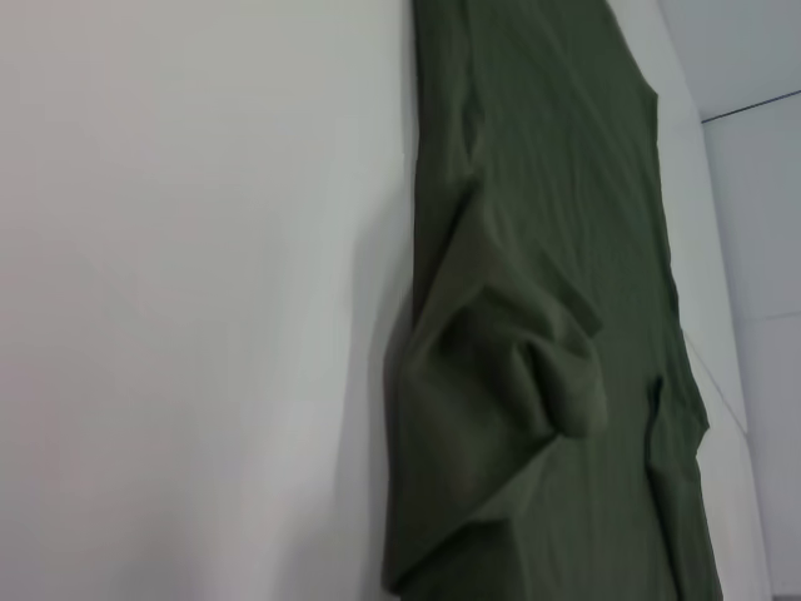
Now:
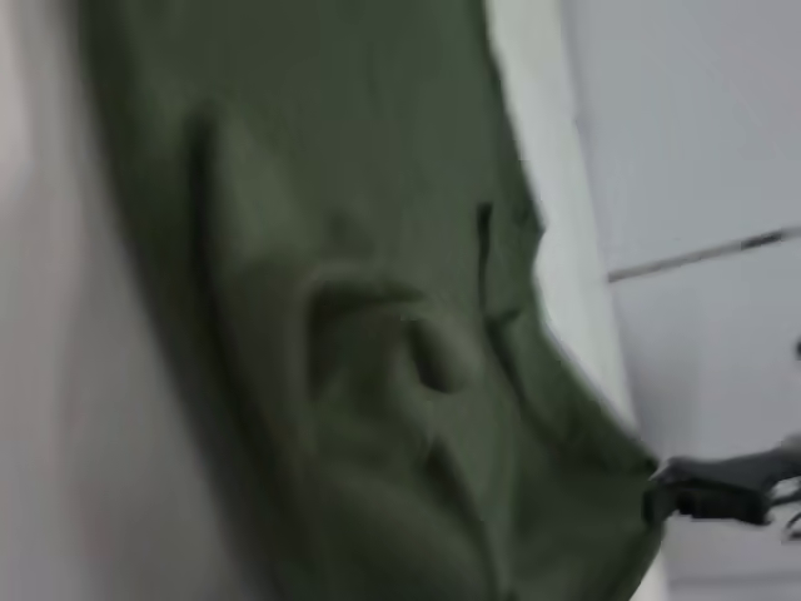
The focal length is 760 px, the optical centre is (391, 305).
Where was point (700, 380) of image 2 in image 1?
out of view
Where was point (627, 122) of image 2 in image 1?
[799, 448]
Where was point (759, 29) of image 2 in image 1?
out of view
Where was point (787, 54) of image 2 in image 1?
out of view
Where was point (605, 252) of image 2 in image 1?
[768, 577]
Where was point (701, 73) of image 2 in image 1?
out of view
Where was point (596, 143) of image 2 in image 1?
[765, 463]
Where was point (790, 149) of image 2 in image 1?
out of view
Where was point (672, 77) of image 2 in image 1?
out of view
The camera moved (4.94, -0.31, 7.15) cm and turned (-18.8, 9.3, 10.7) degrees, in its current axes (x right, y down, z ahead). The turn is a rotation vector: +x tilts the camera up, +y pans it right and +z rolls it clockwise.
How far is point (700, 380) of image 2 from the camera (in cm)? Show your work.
Match in image 1: out of view, so can't triangulate
Depth ≈ 93.4 cm
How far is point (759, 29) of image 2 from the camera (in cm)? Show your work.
Match in image 1: out of view, so can't triangulate
Depth ≈ 92.6 cm
